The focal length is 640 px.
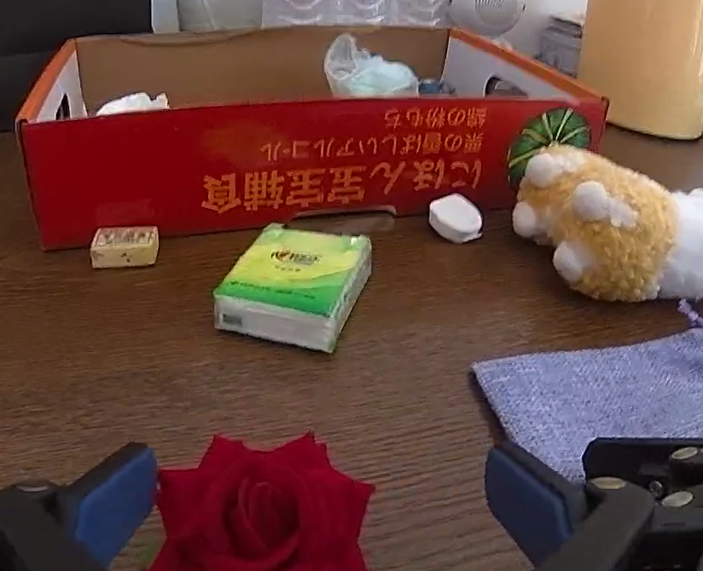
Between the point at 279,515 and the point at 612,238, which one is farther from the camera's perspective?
the point at 612,238

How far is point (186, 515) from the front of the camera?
5.88 inches

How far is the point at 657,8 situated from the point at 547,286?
371mm

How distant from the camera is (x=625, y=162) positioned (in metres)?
0.488

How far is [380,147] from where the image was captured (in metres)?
0.330

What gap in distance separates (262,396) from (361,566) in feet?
0.302

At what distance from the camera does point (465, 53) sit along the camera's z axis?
20.34 inches

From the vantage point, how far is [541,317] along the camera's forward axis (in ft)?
0.928

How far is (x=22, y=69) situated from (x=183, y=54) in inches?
5.52

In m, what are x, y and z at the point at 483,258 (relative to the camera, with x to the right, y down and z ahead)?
(0.069, -0.014, 0.327)

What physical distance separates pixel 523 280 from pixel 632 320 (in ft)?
0.191

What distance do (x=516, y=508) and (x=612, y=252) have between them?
179 mm

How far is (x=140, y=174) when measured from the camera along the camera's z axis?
0.298 metres

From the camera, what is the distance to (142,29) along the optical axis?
0.479 m

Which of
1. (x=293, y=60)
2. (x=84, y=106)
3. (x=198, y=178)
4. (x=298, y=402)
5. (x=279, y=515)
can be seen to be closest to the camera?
(x=279, y=515)

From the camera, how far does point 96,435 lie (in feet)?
0.672

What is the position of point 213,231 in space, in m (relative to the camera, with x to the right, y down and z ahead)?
(-0.072, -0.029, 0.330)

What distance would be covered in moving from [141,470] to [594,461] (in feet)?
0.430

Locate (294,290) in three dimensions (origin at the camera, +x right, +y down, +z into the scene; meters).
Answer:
(-0.022, 0.002, 0.252)

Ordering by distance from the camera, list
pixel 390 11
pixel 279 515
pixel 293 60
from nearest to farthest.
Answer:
pixel 279 515, pixel 293 60, pixel 390 11

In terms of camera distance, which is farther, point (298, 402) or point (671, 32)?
point (671, 32)

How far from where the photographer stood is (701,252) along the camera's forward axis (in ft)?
0.899
